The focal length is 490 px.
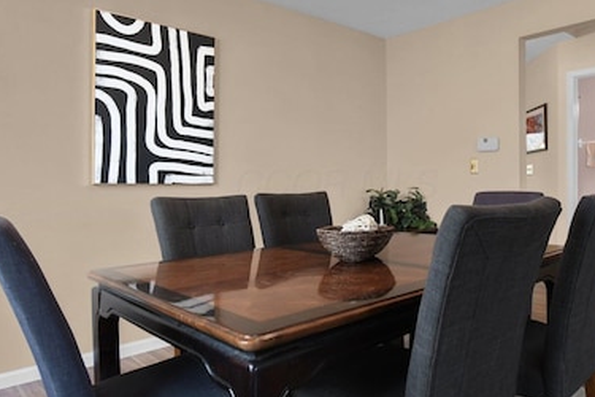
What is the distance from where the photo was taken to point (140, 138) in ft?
10.2

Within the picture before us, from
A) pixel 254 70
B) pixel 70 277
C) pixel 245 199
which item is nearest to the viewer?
pixel 245 199

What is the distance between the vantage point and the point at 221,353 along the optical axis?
109 centimetres

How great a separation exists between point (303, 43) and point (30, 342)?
11.0 ft

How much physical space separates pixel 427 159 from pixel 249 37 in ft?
6.14

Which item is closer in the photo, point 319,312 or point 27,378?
point 319,312

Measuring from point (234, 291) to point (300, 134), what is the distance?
8.93 feet

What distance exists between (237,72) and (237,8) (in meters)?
0.46

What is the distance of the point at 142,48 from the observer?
3.11 meters

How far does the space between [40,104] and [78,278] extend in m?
1.01

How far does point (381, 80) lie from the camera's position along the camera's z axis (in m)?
4.63

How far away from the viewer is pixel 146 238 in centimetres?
323

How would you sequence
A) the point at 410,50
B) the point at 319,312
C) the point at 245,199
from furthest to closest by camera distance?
the point at 410,50 → the point at 245,199 → the point at 319,312

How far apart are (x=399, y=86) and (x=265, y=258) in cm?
308

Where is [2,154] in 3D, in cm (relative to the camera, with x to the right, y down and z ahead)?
(-154, -23, 271)

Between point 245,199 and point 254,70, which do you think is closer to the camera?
point 245,199

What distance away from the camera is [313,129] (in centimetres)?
408

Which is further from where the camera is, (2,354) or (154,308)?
(2,354)

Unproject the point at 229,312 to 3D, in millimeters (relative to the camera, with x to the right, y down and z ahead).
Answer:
(-156, 264, 1177)

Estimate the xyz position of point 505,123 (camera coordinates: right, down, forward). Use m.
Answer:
(1.63, -0.59, 3.72)

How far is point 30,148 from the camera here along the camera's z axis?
110 inches

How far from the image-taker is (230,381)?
42.3 inches

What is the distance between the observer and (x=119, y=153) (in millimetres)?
3050
